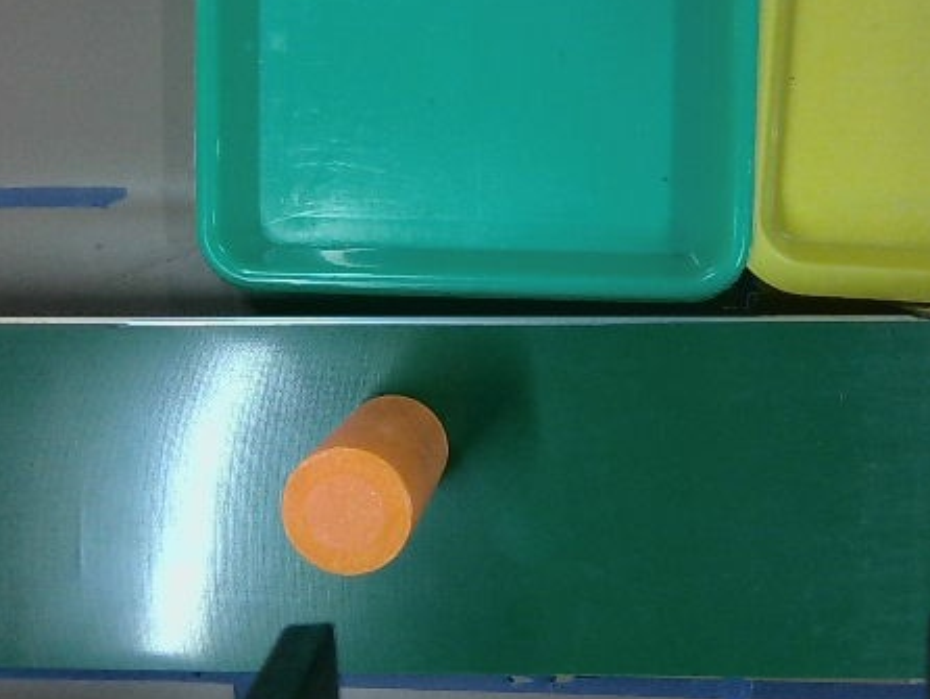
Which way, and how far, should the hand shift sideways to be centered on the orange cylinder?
7 cm left.
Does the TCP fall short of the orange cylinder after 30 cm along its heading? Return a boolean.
False
